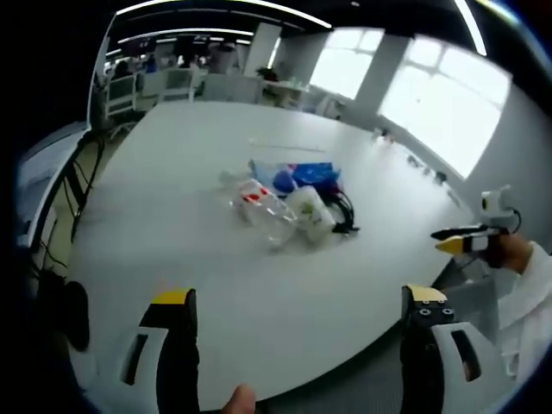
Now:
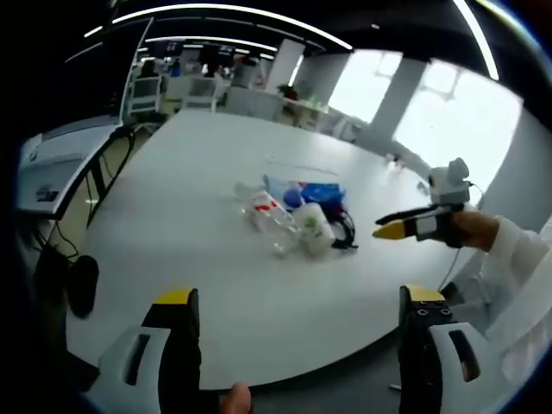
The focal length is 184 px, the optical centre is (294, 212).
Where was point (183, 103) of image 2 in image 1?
[160, 97]
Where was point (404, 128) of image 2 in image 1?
[390, 103]
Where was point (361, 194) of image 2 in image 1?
[354, 171]
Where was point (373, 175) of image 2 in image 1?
[363, 151]
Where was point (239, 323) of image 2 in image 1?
[242, 332]
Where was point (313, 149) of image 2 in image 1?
[299, 129]
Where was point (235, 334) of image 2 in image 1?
[239, 344]
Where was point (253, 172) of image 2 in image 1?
[238, 158]
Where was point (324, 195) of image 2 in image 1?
[317, 176]
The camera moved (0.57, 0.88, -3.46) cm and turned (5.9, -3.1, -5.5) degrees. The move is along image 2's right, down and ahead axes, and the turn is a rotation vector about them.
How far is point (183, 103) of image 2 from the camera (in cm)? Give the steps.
Same point in image 1: (160, 97)
Lens distortion: too large to triangulate
Depth ≈ 181.4 cm
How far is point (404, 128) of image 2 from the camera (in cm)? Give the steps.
Same point in image 1: (390, 103)
Lens distortion: too large to triangulate
Depth ≈ 234.6 cm
